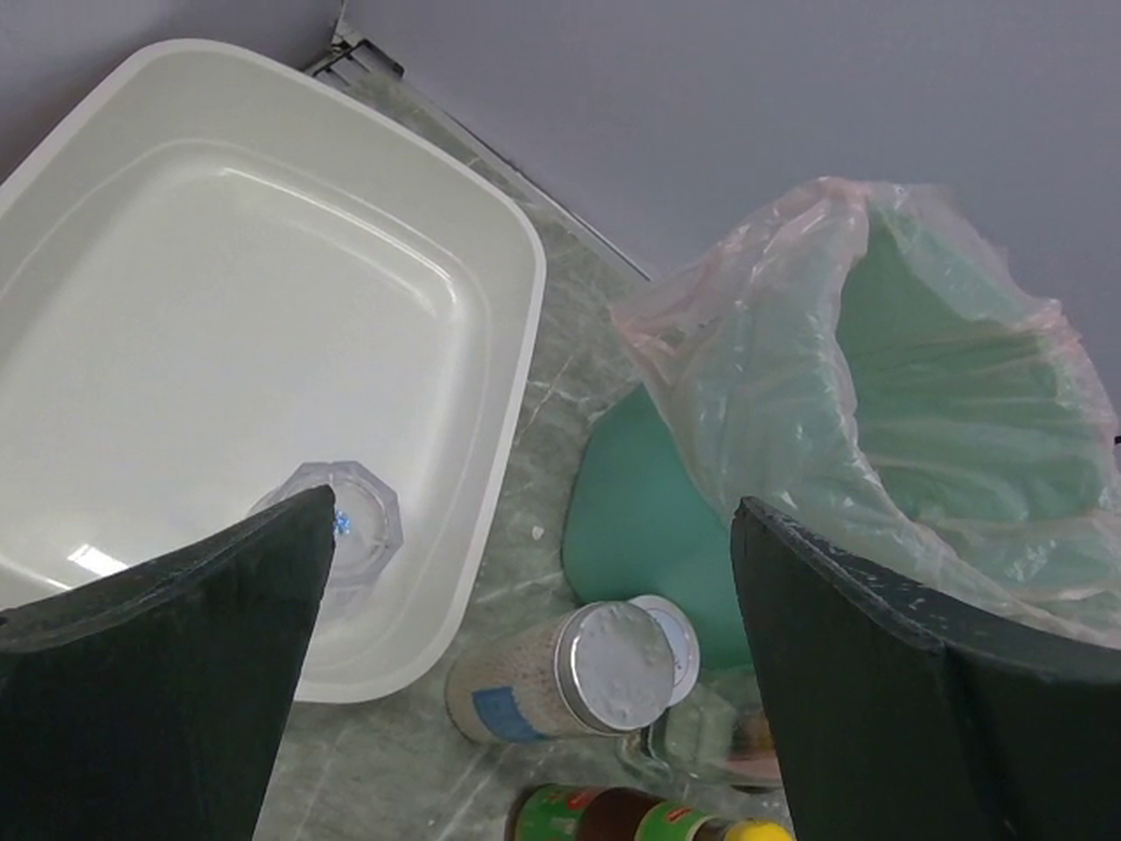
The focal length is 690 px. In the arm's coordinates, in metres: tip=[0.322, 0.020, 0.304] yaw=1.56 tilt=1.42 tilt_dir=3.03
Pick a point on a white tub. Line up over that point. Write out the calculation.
White tub: pixel (265, 298)
Going straight down, the gripper lands at: (273, 679)
Error right in the image ≈ -0.054 m
Error up in the image ≈ 0.231 m
Image right, in the arm's axes = (cos(yaw), sin(yaw)) = (cos(1.56), sin(1.56)) = (0.011, 1.000)
Image up, in the arm's axes = (-sin(yaw), cos(yaw)) = (-1.000, 0.011)
Move = error right × image right + error up × image up = -0.054 × (0.011, 1.000) + 0.231 × (-1.000, 0.011) = (-0.232, -0.051) m
Target = tip + move = (0.322, 0.020) + (-0.232, -0.051) = (0.090, -0.031) m
Distance to move = √((-0.232)² + (-0.051)²) = 0.238 m
Already lined up (within 0.02 m)? 0.238 ≥ 0.02, so no
